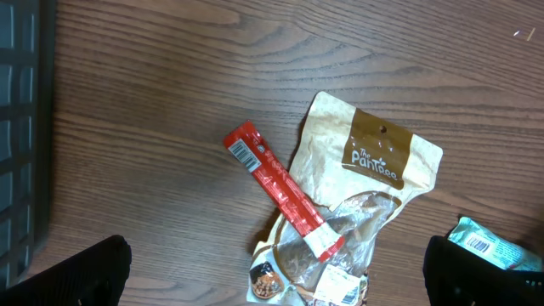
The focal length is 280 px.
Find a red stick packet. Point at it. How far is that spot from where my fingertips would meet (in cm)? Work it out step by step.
Where the fingertips would meet: at (270, 251), depth: about 9.5 cm
Red stick packet: at (244, 143), depth: about 27.1 cm
Forward = object depth - fingertip depth = 27.1 - 9.5 = 17.6 cm
Right of the fingertips: about -2.8 cm
Down from the fingertips: about -4.4 cm
Total distance = sqrt(forward^2 + right^2 + down^2) = sqrt(17.6^2 + (-2.8)^2 + (-4.4)^2) = 18.4 cm
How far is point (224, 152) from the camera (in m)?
0.28
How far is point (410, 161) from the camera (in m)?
0.28
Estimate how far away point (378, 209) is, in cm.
28.4
